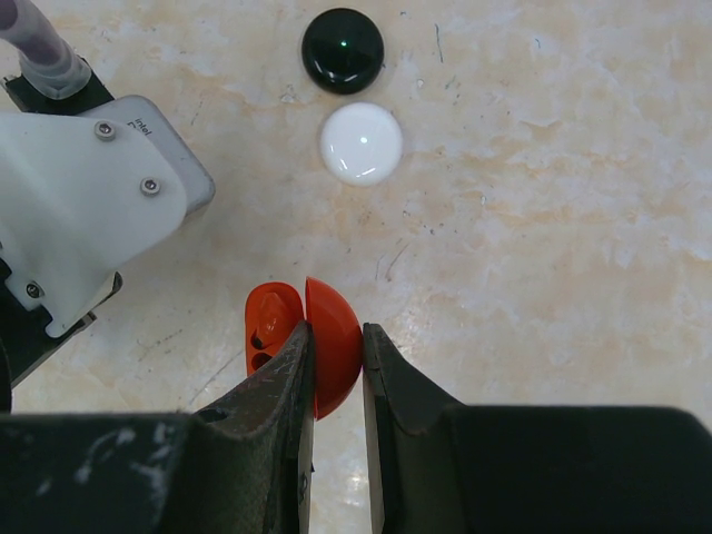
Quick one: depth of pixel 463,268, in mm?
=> 281 mm
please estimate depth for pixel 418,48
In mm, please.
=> 274 mm
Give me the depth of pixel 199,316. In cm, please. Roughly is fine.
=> 27 cm
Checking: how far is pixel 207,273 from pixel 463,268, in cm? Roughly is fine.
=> 16 cm
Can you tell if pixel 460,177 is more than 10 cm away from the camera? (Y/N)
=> Y
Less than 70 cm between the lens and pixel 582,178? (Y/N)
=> Y
